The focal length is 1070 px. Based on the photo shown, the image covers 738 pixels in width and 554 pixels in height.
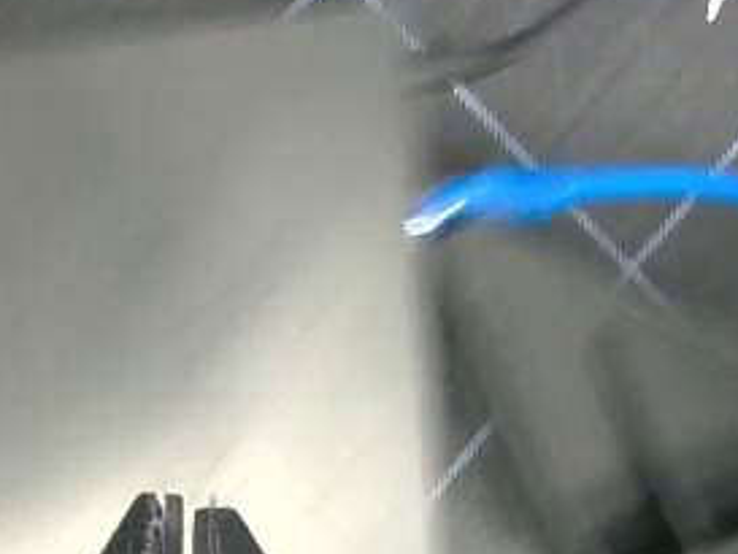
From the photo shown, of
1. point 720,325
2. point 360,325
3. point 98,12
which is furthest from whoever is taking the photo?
point 720,325

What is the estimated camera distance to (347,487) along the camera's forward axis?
0.259 meters

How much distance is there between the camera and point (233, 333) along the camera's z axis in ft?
0.790

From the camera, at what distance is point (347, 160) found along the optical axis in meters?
0.242

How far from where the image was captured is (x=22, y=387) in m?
0.226

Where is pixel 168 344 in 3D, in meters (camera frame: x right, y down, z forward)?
(-0.045, 0.015, 0.236)

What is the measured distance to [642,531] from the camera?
223 millimetres

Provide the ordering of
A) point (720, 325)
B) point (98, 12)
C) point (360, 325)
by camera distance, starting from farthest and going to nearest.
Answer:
point (720, 325)
point (360, 325)
point (98, 12)

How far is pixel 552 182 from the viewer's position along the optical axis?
25.5 centimetres

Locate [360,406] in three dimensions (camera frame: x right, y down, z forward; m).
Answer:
(-0.002, 0.031, 0.255)

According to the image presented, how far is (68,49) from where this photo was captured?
0.217 m

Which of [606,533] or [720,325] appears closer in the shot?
[606,533]

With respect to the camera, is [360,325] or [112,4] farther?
[360,325]

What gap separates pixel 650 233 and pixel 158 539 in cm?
18.2

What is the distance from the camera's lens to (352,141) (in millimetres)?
241

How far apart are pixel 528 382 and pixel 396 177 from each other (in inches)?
2.25

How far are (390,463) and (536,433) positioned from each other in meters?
0.050

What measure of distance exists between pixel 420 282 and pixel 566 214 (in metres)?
0.039

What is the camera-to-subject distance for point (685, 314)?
0.282 meters

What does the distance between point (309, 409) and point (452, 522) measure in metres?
0.051

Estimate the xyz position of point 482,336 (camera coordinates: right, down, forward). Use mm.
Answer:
(23, 12, 222)

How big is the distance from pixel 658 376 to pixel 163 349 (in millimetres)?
104
